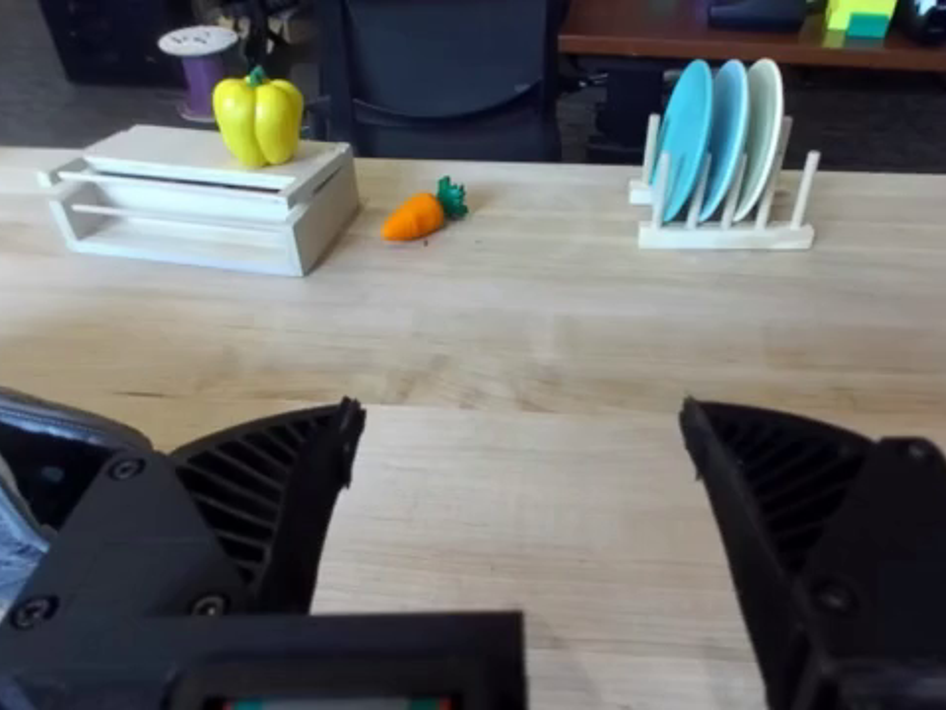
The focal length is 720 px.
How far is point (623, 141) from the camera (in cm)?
139.8
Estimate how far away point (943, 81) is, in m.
2.889
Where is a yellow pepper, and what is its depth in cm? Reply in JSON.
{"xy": [259, 105], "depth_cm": 48.5}
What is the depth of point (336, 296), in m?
0.490
